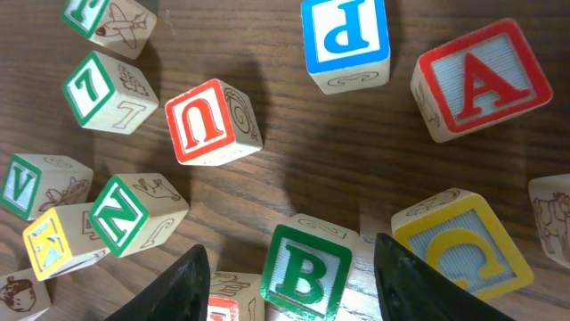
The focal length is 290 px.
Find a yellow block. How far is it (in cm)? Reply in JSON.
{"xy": [44, 235], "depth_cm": 15.3}
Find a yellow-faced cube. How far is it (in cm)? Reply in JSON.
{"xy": [66, 248], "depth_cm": 14.7}
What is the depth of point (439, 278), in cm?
6.5
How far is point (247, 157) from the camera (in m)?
0.15
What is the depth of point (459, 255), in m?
0.09
